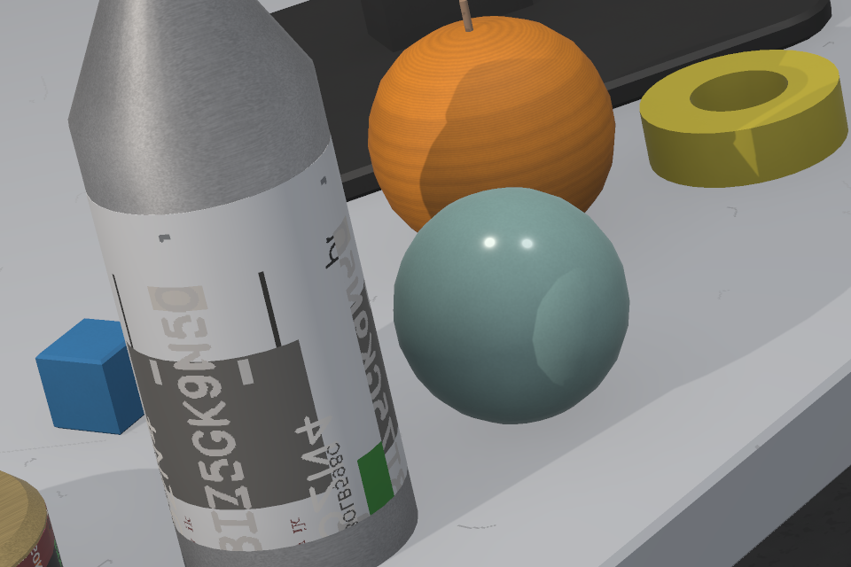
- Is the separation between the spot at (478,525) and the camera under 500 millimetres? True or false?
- false
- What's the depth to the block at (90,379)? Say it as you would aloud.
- one thousand ninety-five millimetres
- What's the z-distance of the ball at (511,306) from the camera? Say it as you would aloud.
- one thousand fourteen millimetres
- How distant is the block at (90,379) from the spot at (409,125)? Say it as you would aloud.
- one hundred twenty-six millimetres
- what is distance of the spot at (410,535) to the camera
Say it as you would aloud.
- one thousand seven millimetres
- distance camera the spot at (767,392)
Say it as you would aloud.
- one thousand forty-one millimetres
